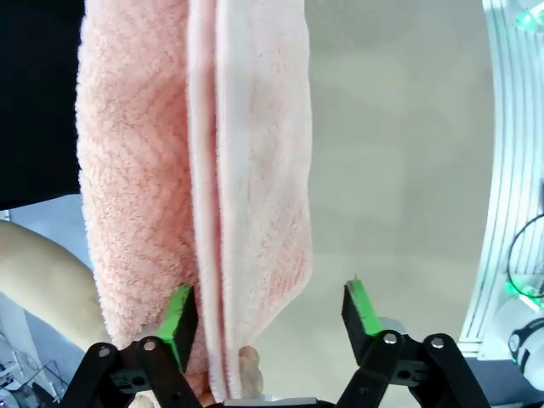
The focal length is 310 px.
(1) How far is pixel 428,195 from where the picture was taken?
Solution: ~47.2 cm
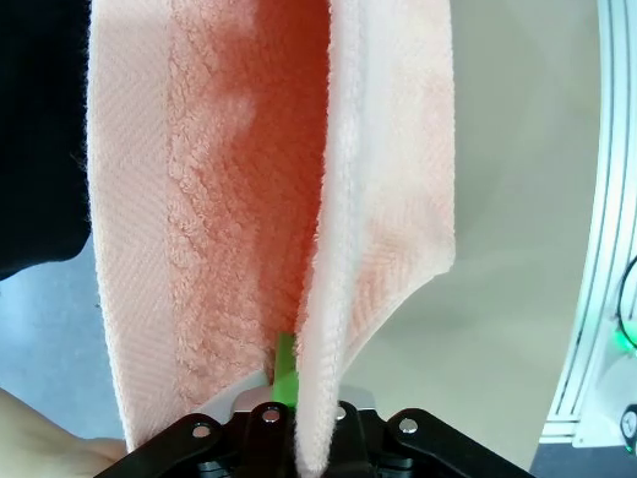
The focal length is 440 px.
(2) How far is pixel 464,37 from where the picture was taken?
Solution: ~41.9 cm
